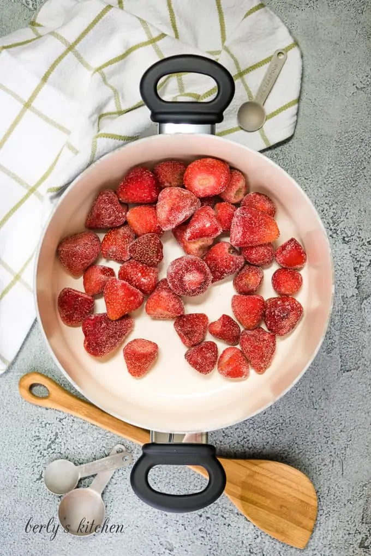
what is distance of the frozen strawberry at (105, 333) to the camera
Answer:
69.7 cm.
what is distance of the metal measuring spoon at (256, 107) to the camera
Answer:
73.5 cm.
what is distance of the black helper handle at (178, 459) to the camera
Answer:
65.3 cm.
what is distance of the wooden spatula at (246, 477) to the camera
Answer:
76.9 cm.
